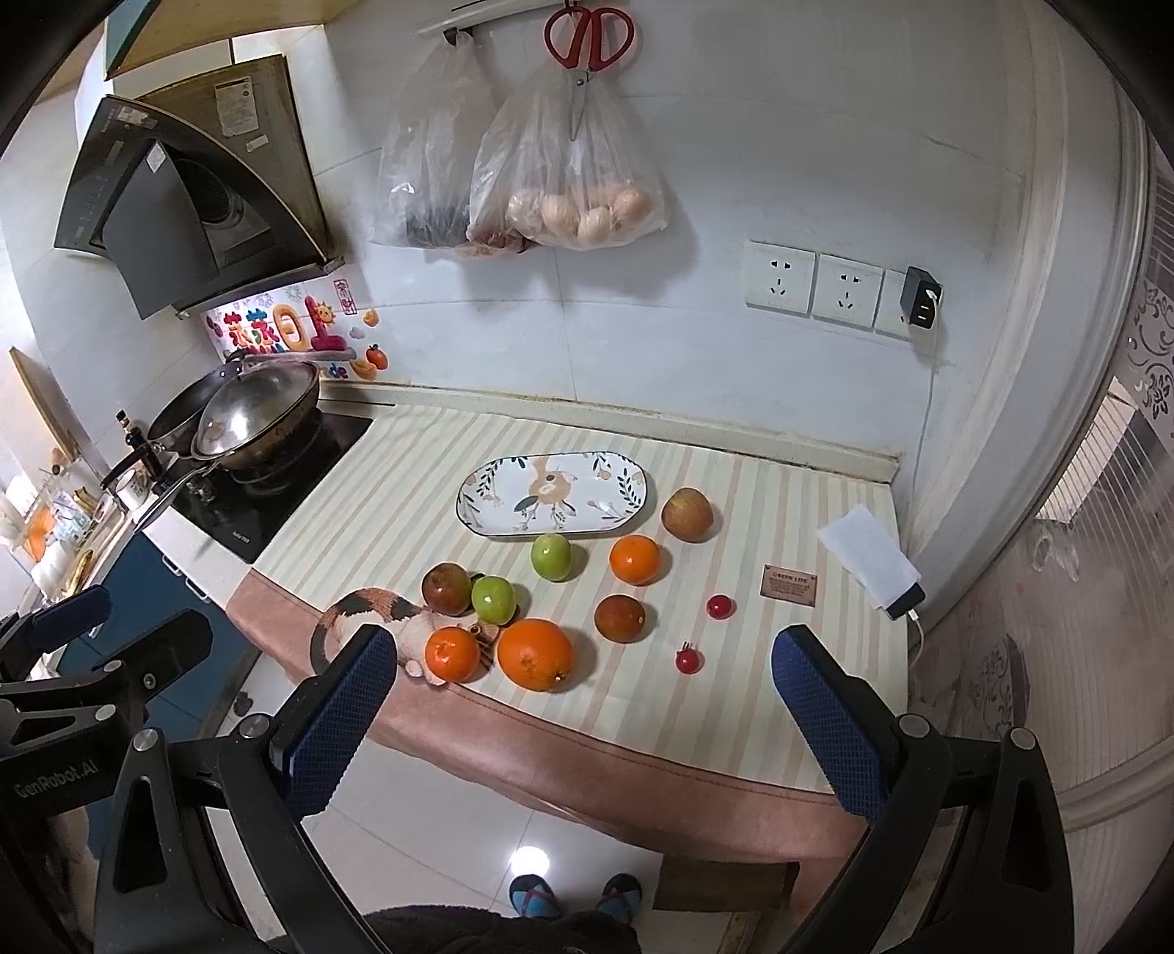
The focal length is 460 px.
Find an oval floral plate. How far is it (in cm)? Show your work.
Pixel: (593, 492)
Edges: (456, 500), (646, 489)
Size in the image = sqrt((646 - 456)^2 + (500 - 489)^2) = 190 px
Physical size: about 27.6 cm
Distance = focal length * physical size / size in the image = 460 * 27.6 / 190 = 66.8 cm
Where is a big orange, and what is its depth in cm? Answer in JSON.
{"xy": [536, 654], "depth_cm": 43.6}
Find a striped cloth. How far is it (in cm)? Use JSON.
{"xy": [381, 521], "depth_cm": 67.7}
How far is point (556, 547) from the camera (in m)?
0.544
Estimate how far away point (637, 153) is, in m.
0.396
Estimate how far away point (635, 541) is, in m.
0.545
